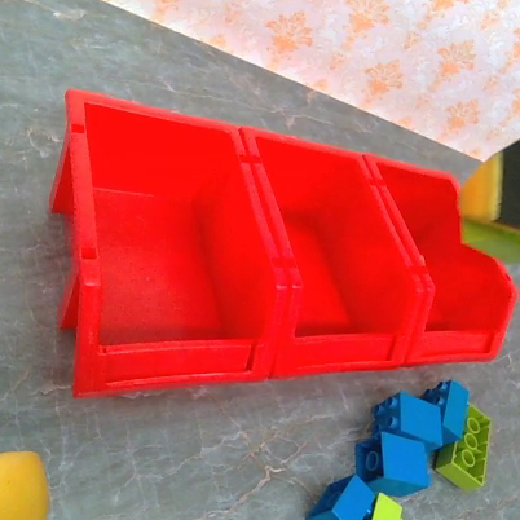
Of the two objects the blue brick at (408, 415) and the blue lego at (340, 511), which is at the greater distance from the gripper's fingertips? Answer: the blue brick
Is it more than 20 cm in a straight line from the gripper's fingertips to the long lime green brick at (462, 461)? Answer: yes
